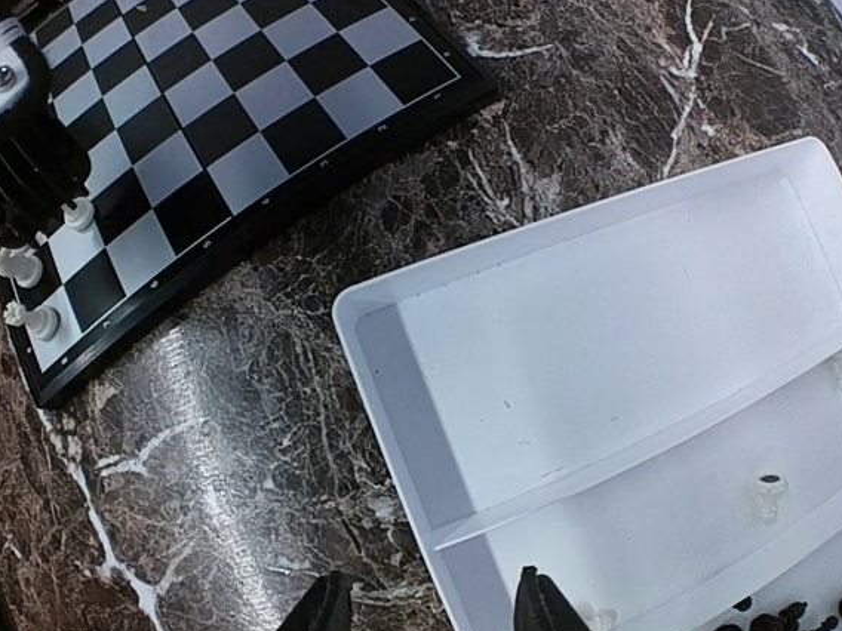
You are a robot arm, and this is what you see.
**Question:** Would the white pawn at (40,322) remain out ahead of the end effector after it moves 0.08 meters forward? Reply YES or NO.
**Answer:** YES

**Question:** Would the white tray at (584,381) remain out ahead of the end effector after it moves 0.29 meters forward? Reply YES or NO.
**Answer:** NO

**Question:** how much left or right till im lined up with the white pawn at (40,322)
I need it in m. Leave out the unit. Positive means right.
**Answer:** -0.192

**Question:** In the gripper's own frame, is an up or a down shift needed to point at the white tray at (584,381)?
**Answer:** down

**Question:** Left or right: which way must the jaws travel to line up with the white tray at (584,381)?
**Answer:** right

